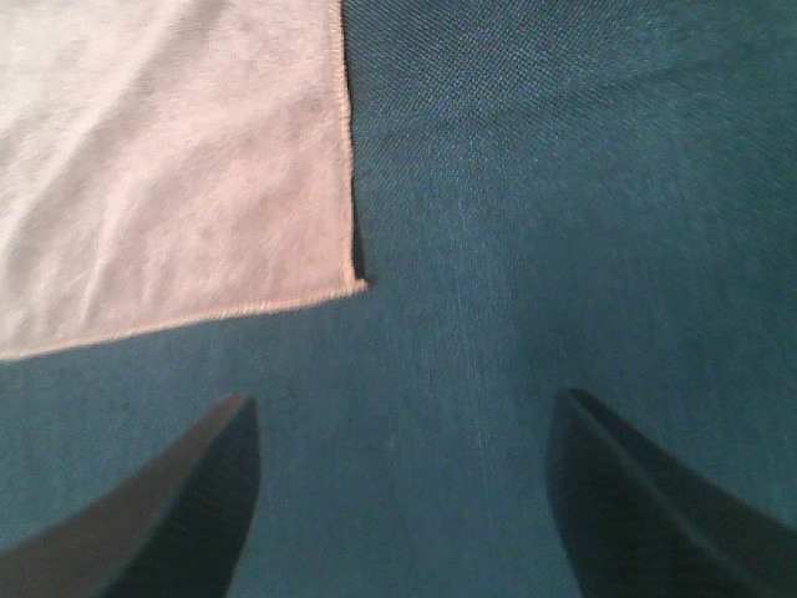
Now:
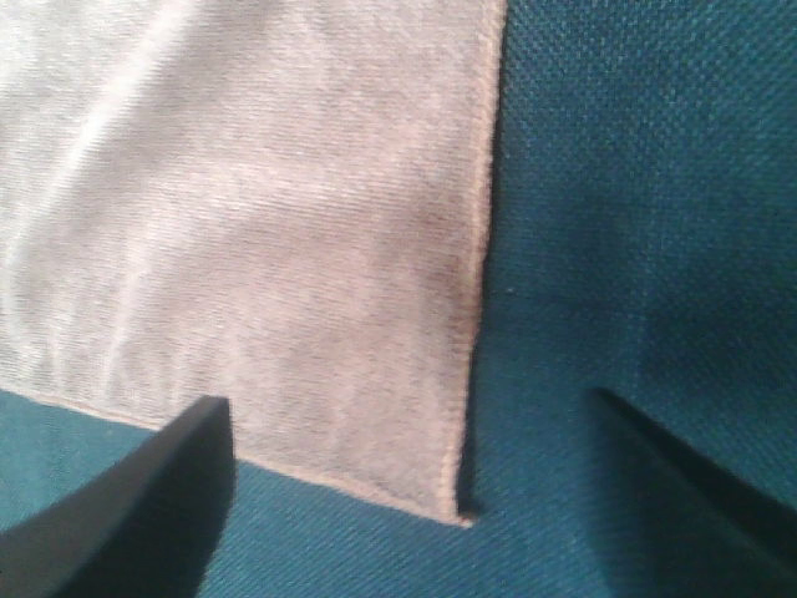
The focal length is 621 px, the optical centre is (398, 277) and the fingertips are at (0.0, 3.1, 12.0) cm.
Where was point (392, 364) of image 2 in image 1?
[304, 204]
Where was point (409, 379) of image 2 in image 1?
[316, 209]
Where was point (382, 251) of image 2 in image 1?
[289, 134]
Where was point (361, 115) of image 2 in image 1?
[269, 66]
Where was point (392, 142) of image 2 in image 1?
[289, 75]
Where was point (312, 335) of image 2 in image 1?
[249, 206]
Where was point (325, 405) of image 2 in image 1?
[261, 251]
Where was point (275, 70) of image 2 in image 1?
[215, 57]
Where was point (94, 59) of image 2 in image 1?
[87, 85]
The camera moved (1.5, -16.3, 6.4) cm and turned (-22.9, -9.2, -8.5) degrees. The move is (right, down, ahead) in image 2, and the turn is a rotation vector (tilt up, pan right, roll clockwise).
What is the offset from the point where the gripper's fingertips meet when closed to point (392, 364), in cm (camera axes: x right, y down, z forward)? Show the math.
Match in image 1: (304, 204)
Lens distortion: small
Without the rotation = (304, 204) rotated by (22.9, 9.2, 8.5) degrees = (433, -81)
Disparity in y = -81 - 364 = -445 px
Pixels from centre = -81 - 277 = -358 px
Depth = (focal length * move down - pixels from centre * move ahead) / disparity = (621 * (-16.3) - (-358) * 6.4) / (-445) = (-10122.3 - (-2291.2)) / (-445) = -7831.1 / (-445) = 17.6 cm
Right of the camera = (x - centre x) * depth / focal length = (392 - 398) * 17.6 / 621 = -0.2 cm
Down from the camera = (y - centre y) * depth / focal length = (364 - 277) * 17.6 / 621 = 2.5 cm
From the fingertips = (right, down, depth) - fingertips = (-0.2, 2.5, 17.6) - (0.0, 3.1, 12.0) = (-0.2, -0.6, 5.6) cm
Between the fingers? no
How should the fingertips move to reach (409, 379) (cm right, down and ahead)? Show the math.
Match in image 1: (316, 209)
Lens distortion: small
Without the rotation = (316, 209) rotated by (22.9, 9.2, 8.5) degrees = (446, -73)
Disparity in y = -73 - 379 = -452 px
Pixels from centre = -73 - 277 = -350 px
Depth = (focal length * move down - pixels from centre * move ahead) / disparity = (621 * (-16.3) - (-350) * 6.4) / (-452) = (-10122.3 - (-2240)) / (-452) = -7882.3 / (-452) = 17.4 cm
Right of the camera = (x - centre x) * depth / focal length = (409 - 398) * 17.4 / 621 = 0.3 cm
Down from the camera = (y - centre y) * depth / focal length = (379 - 277) * 17.4 / 621 = 2.9 cm
From the fingertips = (right, down, depth) - fingertips = (0.3, 2.9, 17.4) - (0.0, 3.1, 12.0) = (0.3, -0.2, 5.4) cm
Between the fingers? no
